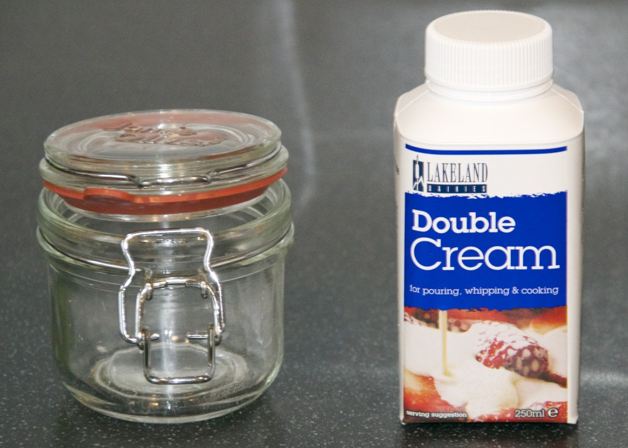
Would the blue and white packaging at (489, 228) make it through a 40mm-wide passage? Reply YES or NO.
NO
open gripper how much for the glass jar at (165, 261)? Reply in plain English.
Around 79mm across.
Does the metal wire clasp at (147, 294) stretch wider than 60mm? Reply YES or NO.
NO
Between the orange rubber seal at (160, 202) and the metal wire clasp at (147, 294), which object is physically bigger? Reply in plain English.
The orange rubber seal wins.
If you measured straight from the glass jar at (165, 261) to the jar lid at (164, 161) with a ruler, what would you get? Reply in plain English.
That's roughly 34mm.
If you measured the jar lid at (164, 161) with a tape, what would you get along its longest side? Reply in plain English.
I'd guess 80mm.
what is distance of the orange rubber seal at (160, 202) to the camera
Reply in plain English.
Looks like 399mm.
